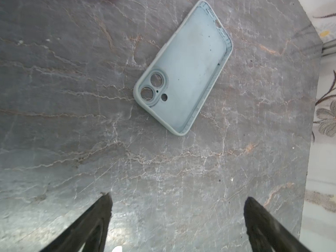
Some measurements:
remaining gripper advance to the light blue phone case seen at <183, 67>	120 mm
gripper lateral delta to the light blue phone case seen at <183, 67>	right: 9 mm
